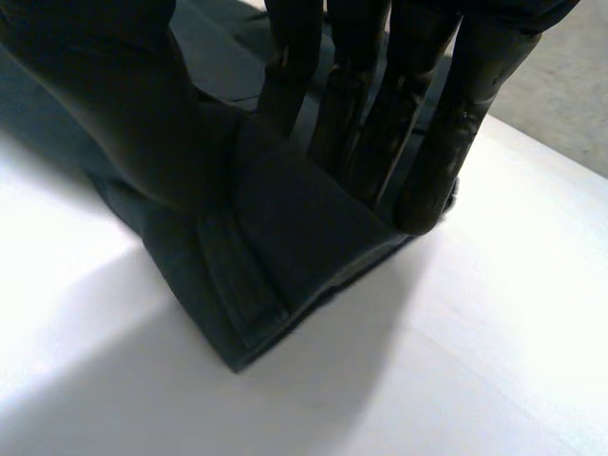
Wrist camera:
**Question:** closer to camera: the spot at <433, 381> or the spot at <511, 89>?
**Answer:** The spot at <433, 381>.

**Question:** How long would a straight line from the spot at <387, 408> to the spot at <425, 309> be? Report lengths in millimeters.
**Answer:** 80mm.

**Question:** Is the spot at <398, 403> at less than 600mm from the camera? Yes or no?
**Answer:** Yes.

**Question:** does the camera sit more than 100mm from the spot at <425, 309>
Yes or no?
**Answer:** Yes.

